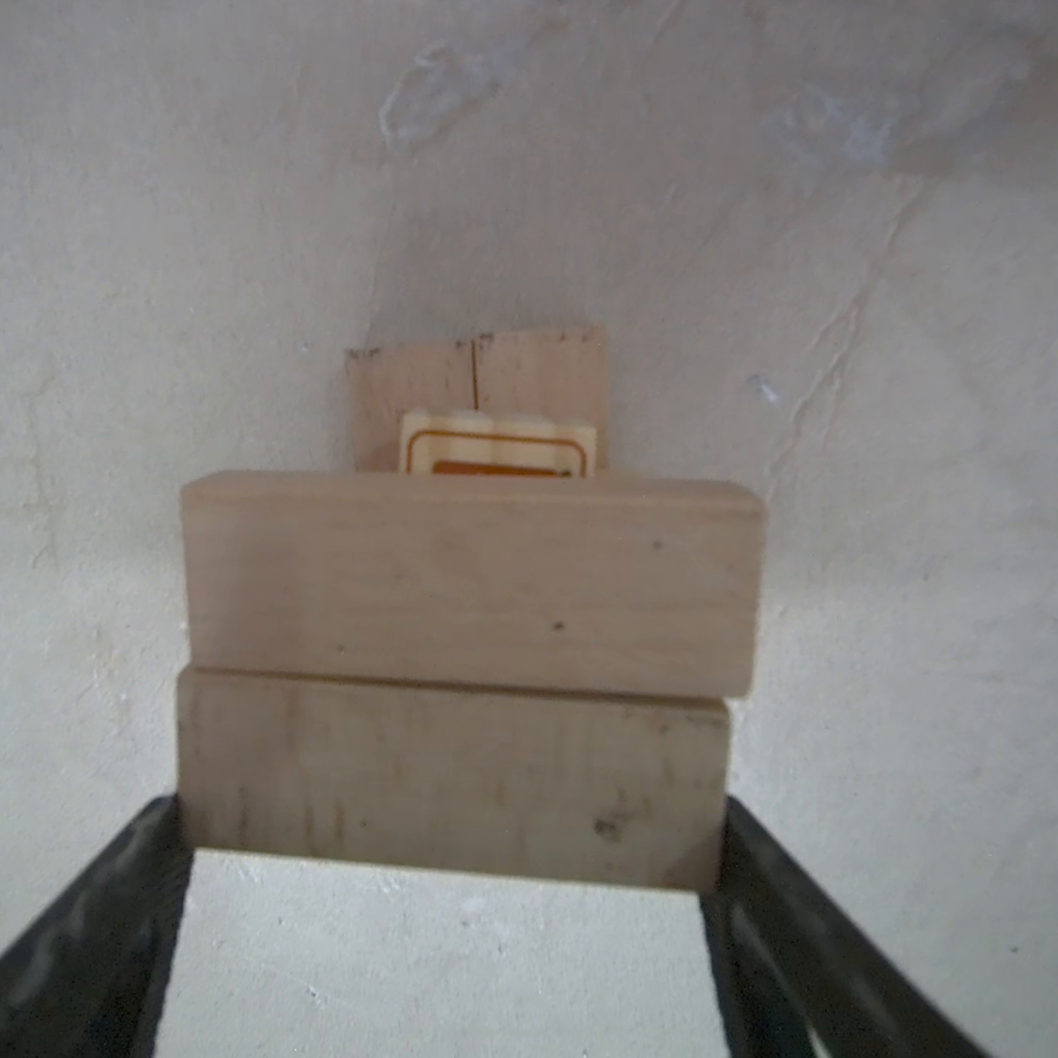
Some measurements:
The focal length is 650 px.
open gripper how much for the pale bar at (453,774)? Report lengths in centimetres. 2.5 cm
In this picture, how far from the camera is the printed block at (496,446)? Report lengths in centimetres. 9.5 cm
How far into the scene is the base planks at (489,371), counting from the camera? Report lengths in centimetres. 12.2 cm
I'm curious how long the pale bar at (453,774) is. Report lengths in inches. 2.9 in
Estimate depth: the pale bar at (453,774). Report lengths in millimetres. 87 mm
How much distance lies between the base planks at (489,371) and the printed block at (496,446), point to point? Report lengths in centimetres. 3.1 cm
